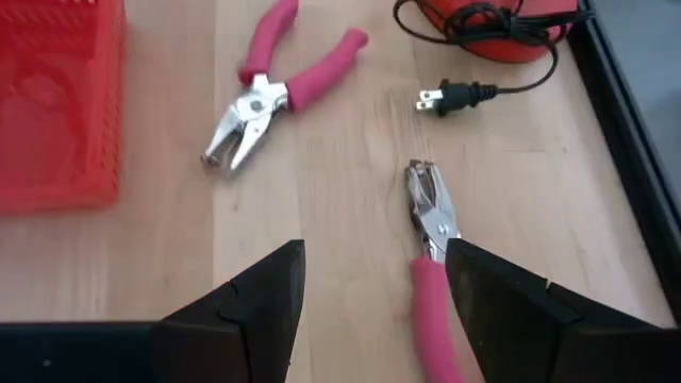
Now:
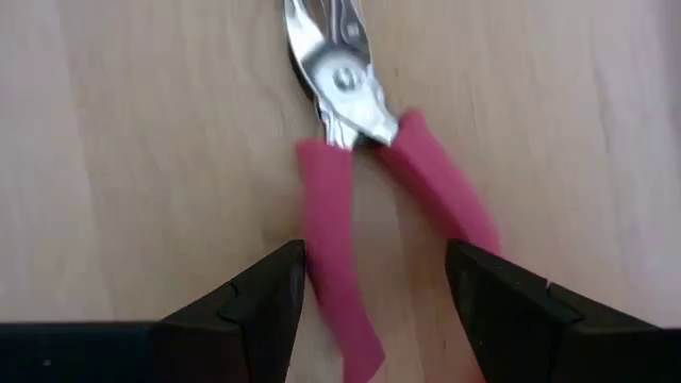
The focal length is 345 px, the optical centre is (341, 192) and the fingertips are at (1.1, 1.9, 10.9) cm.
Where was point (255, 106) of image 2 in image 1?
[390, 242]
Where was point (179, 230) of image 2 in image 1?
[348, 317]
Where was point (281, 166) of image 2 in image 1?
[402, 276]
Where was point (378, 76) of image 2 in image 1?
[454, 229]
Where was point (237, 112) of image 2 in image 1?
[381, 244]
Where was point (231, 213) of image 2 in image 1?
[375, 302]
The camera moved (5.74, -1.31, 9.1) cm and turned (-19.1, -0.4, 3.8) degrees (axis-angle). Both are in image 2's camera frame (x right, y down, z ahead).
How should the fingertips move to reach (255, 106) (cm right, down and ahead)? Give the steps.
Match in image 1: (390, 242)
Lens distortion: small
Without the rotation = (390, 242) rotated by (19.1, 0.4, -3.8) degrees = (392, 122)
Parallax in x = 392 - 255 = 137 px
Pixels from centre = 392 - 341 = 51 px
Depth = (focal length × move right - pixels from centre × move ahead) / parallax = (345 × 5.74 - 51 × 9.1) / 137 = (1980.3 - 464.1) / 137 = 1516.2 / 137 = 11.1 cm
Right of the camera = (x - centre x) × depth / focal length = (255 - 341) × 11.1 / 345 = -2.8 cm
Down from the camera = (y - centre y) × depth / focal length = (106 - 192) × 11.1 / 345 = -2.8 cm
Offset = (right, down, depth) - fingertips = (-2.8, -2.8, 11.1) - (1.1, 1.9, 10.9) = (-3.9, -4.7, 0.2) cm
Is that point where the fingertips would close? no
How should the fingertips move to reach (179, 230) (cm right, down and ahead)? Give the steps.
Match in image 1: (348, 317)
Lens distortion: small
Without the rotation = (348, 317) rotated by (19.1, 0.4, -3.8) degrees = (354, 196)
Parallax in x = 354 - 179 = 175 px
Pixels from centre = 354 - 341 = 13 px
Depth = (focal length × move right - pixels from centre × move ahead) / parallax = (345 × 5.74 - 13 × 9.1) / 175 = (1980.3 - 118.3) / 175 = 1862 / 175 = 10.6 cm
Right of the camera = (x - centre x) × depth / focal length = (179 - 341) × 10.6 / 345 = -5.0 cm
Down from the camera = (y - centre y) × depth / focal length = (230 - 192) × 10.6 / 345 = 1.2 cm
Offset = (right, down, depth) - fingertips = (-5.0, 1.2, 10.6) - (1.1, 1.9, 10.9) = (-6.1, -0.7, -0.3) cm
Is that point where the fingertips would close? no
